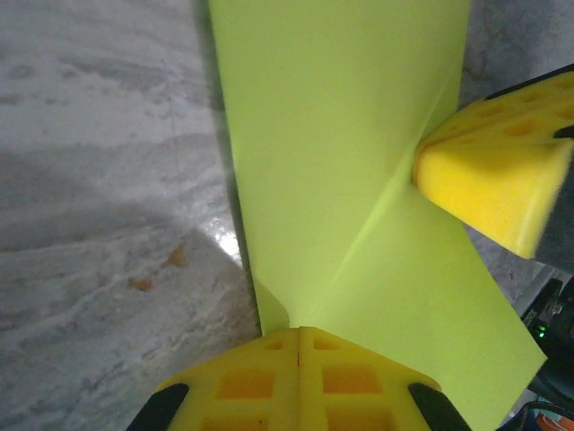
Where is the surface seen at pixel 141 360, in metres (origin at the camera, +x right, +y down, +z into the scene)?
(-0.029, 0.028, 0.068)

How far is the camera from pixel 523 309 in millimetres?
329

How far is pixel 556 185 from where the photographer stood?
0.279 ft

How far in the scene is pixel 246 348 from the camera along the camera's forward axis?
7.8cm

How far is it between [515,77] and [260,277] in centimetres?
14.8

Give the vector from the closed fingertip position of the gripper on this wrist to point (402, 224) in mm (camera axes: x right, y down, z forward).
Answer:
(36, -32, 26)

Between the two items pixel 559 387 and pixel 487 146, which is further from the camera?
pixel 559 387

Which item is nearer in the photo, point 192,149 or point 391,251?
point 192,149

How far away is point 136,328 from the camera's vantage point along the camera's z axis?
65 millimetres

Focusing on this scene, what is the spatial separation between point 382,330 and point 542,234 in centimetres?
6.0

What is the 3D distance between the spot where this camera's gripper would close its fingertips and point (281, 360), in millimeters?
21

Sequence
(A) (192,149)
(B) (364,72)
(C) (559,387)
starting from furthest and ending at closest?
(C) (559,387)
(B) (364,72)
(A) (192,149)

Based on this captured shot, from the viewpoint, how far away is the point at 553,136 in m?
0.086

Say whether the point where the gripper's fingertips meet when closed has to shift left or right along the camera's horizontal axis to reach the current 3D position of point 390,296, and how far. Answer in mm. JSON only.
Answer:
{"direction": "right", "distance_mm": 34}

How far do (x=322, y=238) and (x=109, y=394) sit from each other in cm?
5.8

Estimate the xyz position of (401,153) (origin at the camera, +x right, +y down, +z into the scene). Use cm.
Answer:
(3.4, -1.9, 10.8)

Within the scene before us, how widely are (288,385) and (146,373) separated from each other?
0.095ft

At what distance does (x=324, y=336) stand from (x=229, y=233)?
1.33 inches

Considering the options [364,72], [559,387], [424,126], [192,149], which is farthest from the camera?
[559,387]

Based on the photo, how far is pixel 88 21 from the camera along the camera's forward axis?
0.155 feet

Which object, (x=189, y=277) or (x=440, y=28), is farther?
(x=440, y=28)

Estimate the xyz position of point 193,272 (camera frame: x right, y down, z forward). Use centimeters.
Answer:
(-2.0, 1.1, 7.0)

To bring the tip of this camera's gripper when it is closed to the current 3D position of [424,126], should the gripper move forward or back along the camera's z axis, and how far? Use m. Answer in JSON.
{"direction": "forward", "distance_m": 0.020}

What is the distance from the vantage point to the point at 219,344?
81 millimetres

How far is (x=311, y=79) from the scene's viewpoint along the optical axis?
0.249 ft

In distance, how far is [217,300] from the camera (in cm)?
7.7

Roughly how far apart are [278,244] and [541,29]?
6.47 inches
